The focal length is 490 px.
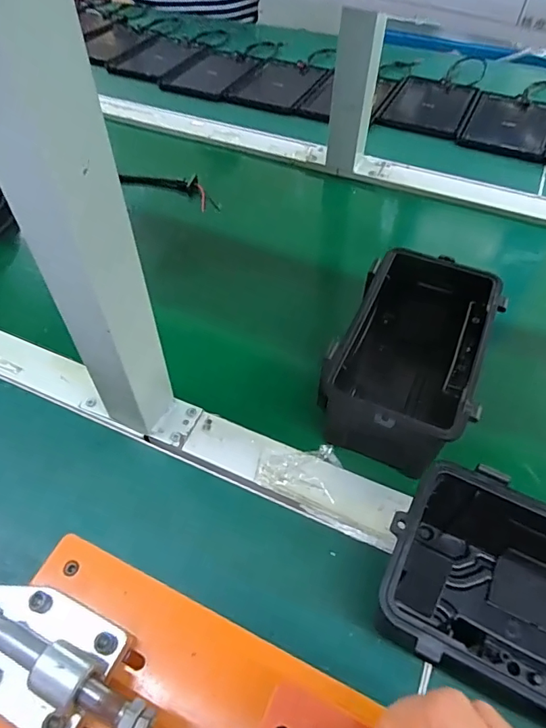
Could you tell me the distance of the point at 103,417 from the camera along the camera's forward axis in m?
0.40

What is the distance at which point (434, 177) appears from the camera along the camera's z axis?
63.2 centimetres

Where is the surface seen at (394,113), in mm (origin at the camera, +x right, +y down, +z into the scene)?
(176, -361, 699)

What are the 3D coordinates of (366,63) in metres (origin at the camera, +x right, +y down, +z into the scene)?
(0.103, -0.331, 0.535)

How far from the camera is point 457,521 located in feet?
1.28

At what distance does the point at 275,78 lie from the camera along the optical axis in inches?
30.90

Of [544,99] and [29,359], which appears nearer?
[29,359]

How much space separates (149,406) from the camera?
38.1 centimetres

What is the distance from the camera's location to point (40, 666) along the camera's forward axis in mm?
200

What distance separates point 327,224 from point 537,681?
0.58m

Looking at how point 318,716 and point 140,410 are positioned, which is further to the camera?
point 140,410

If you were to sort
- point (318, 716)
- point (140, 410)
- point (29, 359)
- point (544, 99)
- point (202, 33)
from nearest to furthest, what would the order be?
point (318, 716) → point (140, 410) → point (29, 359) → point (544, 99) → point (202, 33)

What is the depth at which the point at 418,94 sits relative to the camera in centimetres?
74.4

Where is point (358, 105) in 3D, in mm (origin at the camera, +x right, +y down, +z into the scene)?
(100, -303, 569)

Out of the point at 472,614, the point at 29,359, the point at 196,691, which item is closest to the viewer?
the point at 196,691

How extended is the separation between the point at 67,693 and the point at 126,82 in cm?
85.5

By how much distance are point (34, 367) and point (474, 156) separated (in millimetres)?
605

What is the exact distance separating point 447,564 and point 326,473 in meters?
0.10

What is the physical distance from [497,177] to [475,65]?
0.29 metres

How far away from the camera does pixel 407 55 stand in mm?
847

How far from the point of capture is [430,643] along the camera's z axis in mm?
239

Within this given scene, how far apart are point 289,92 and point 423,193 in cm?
28.7

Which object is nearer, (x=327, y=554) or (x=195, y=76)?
(x=327, y=554)
